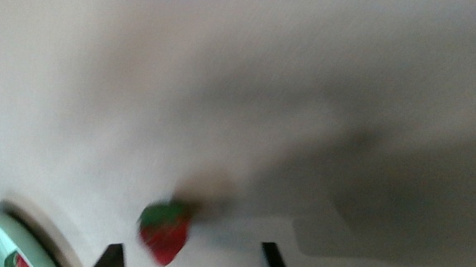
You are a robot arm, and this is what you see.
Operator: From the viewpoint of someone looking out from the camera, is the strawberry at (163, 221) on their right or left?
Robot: left
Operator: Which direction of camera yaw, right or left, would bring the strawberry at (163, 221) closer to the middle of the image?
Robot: left
